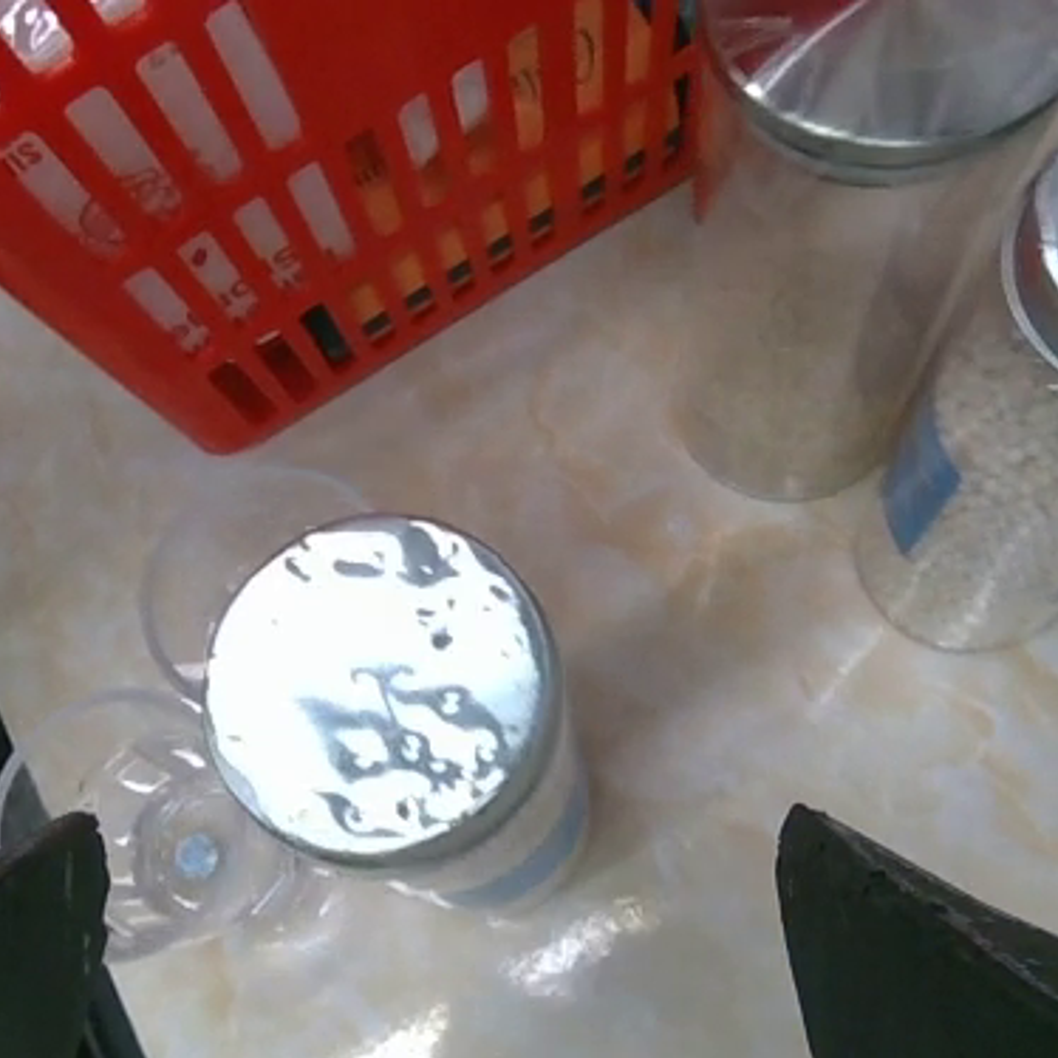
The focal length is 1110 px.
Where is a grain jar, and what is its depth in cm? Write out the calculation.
Pixel: (383, 671)
Opposite edges: (356, 871), (464, 535)
Size in pixels = √((464 - 356)² + (871 - 535)²) = 353 px
Real size ≈ 5.6 cm
Distance from the camera = focal length · real size / size in pixels = 1110 · 5.6 / 353 = 17.6 cm
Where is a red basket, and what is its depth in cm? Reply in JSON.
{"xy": [244, 196], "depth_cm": 24.4}
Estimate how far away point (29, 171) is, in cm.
20.7
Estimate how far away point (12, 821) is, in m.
0.321
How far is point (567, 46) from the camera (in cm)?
26.0
